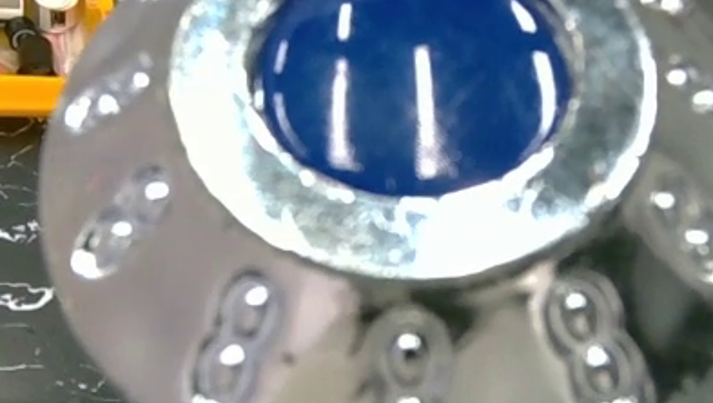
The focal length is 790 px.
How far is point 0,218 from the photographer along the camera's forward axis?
554mm

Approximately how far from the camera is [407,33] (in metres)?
0.066

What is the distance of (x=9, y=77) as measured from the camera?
0.572 metres

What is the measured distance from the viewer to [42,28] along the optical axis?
24.85 inches

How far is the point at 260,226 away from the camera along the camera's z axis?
55 millimetres

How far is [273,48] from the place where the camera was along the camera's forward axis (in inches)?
2.60
